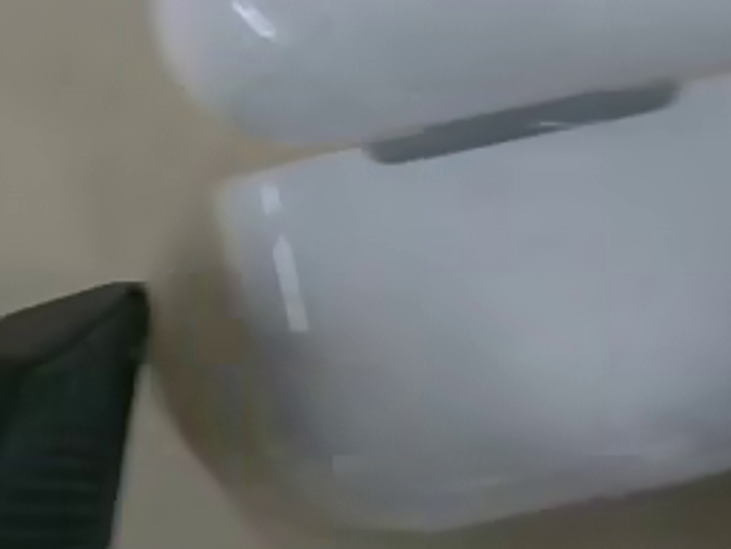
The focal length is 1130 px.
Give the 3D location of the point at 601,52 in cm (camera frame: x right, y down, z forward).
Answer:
(1.6, -1.5, 7.6)

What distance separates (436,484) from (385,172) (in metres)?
0.02

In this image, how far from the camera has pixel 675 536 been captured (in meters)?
0.09

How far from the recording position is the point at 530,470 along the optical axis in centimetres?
8.4

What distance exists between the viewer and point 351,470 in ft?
0.28

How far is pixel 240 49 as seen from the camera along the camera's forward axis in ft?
0.25

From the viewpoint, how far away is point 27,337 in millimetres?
83

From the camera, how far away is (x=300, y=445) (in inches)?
3.40

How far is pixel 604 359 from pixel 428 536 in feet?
0.07

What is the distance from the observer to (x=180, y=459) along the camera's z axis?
96mm

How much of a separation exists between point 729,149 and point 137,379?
2.00 inches

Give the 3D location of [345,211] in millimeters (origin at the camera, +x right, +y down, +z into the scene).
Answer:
(-1, -5, 85)

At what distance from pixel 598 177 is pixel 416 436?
23 mm

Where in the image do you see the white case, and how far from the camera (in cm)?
(524, 189), 8.3 cm

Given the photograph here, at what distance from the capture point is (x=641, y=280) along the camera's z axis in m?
0.08
